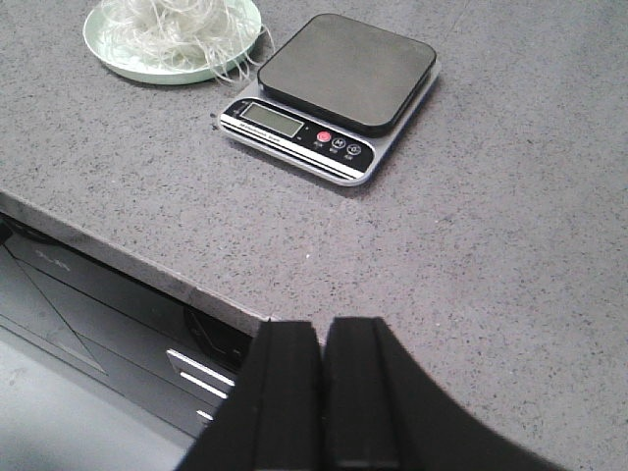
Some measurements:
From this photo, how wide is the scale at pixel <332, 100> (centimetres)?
about 14.3 centimetres

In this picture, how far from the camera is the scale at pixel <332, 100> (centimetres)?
about 42.6 centimetres

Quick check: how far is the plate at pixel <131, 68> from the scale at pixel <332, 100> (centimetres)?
about 20.7 centimetres

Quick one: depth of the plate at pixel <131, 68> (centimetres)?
about 47.9 centimetres

